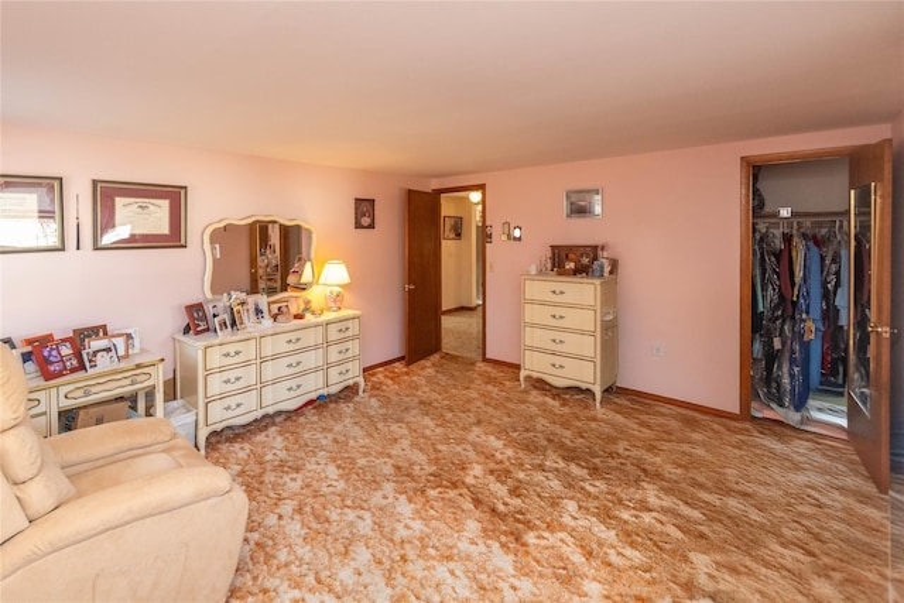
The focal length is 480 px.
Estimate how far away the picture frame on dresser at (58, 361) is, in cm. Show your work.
Edge pixels: (36, 364), (80, 351)
Physical span ≈ 26.8 cm
Apparent span = sqrt((80 - 36)^2 + (364 - 351)^2) = 46 px
Distance from the camera = focal length * physical span / apparent span = 480 * 26.8 / 46 = 279.7 cm
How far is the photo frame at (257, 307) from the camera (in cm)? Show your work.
Edge pixels: (256, 294), (259, 324)
Physical span ≈ 25.0 cm
Apparent span = sqrt((259 - 256)^2 + (324 - 294)^2) = 30 px
Distance from the camera = focal length * physical span / apparent span = 480 * 25.0 / 30 = 400.0 cm
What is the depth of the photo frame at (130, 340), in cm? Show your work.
Edge pixels: (125, 328), (131, 355)
Physical span ≈ 18.9 cm
Apparent span = sqrt((131 - 125)^2 + (355 - 328)^2) = 28 px
Distance from the camera = focal length * physical span / apparent span = 480 * 18.9 / 28 = 324.0 cm
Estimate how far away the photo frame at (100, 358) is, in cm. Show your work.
Edge pixels: (83, 361), (117, 354)
Physical span ≈ 20.9 cm
Apparent span = sqrt((117 - 83)^2 + (361 - 354)^2) = 35 px
Distance from the camera = focal length * physical span / apparent span = 480 * 20.9 / 35 = 286.6 cm
